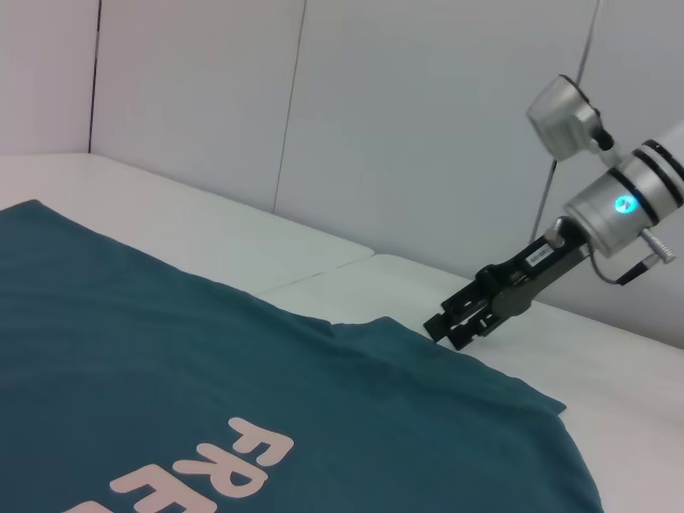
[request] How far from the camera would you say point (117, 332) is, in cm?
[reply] Roughly 51.9 centimetres.
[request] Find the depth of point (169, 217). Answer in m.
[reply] Roughly 0.879 metres.
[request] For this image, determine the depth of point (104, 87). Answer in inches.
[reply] Roughly 44.4 inches.
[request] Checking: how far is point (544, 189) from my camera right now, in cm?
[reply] Roughly 81.8 centimetres.
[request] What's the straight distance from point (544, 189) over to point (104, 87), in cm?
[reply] Roughly 75.7 centimetres.
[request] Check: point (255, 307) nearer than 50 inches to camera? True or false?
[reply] True.
